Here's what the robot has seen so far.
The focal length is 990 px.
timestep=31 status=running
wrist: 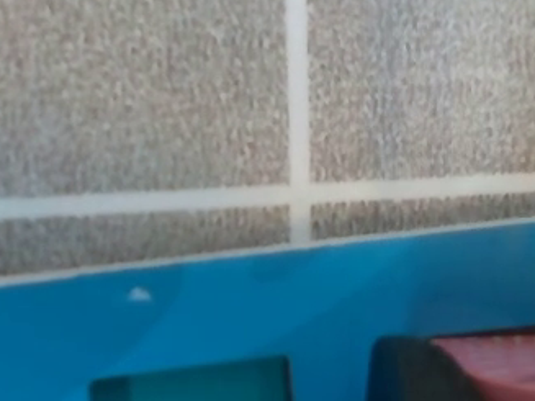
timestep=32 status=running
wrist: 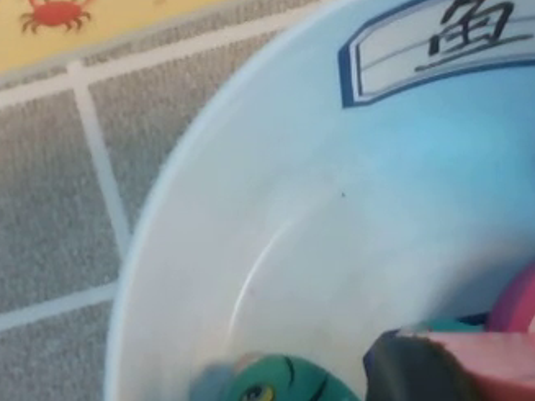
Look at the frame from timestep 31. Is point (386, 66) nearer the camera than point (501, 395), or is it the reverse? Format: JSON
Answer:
{"result": "point (501, 395)"}
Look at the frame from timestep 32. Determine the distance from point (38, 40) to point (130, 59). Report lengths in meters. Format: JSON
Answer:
{"result_m": 0.017}
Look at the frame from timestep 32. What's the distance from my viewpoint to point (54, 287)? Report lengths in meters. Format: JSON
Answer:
{"result_m": 0.168}
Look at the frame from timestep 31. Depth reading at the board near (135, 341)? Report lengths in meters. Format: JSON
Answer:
{"result_m": 0.123}
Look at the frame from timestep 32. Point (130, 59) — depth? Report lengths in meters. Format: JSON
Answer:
{"result_m": 0.178}
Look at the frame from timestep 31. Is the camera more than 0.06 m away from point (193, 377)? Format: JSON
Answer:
{"result": true}
